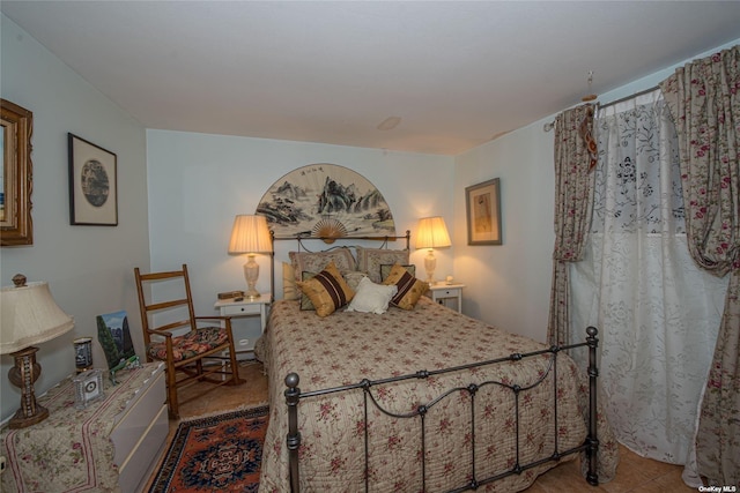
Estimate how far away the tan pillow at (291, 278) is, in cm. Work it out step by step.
Opposite edges: (289, 263), (290, 300)
Physical size: about 38.9 cm
Size in the image = sqrt((290 - 289)^2 + (300 - 263)^2) = 37 px
Focal length: about 310 px
Distance = focal length * physical size / size in the image = 310 * 38.9 / 37 = 325.9 cm
